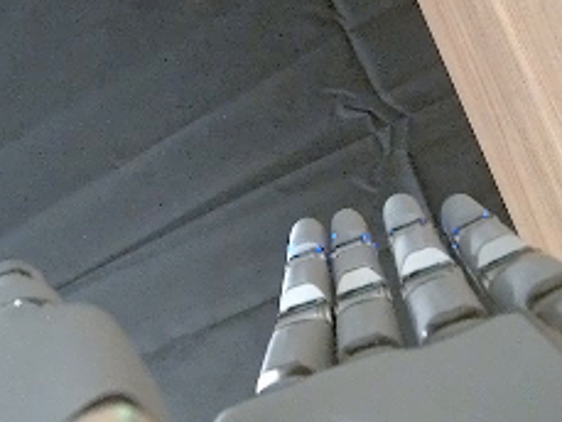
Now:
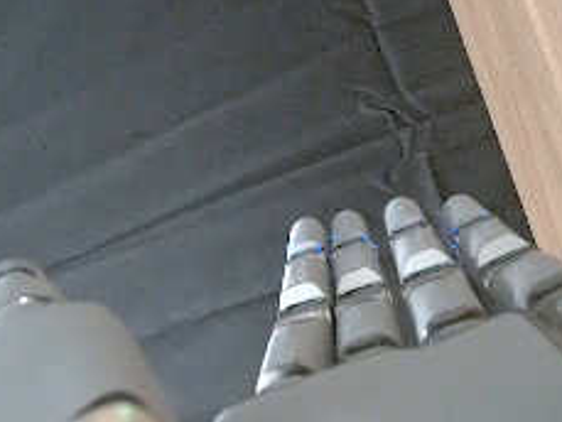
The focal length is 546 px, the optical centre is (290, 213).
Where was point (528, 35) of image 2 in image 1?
[501, 39]
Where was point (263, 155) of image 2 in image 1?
[247, 165]
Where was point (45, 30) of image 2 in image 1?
[12, 53]
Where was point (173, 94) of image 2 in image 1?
[150, 110]
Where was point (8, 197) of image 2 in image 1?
out of view
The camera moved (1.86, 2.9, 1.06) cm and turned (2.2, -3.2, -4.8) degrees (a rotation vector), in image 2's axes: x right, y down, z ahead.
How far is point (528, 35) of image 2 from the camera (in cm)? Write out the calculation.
In image 1: (501, 39)
Lens distortion: small, but non-square pixels can throw off triangulation
Depth ≈ 40.0 cm
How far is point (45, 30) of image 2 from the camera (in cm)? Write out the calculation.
In image 1: (12, 53)
Lens distortion: small, but non-square pixels can throw off triangulation
Depth ≈ 65.4 cm
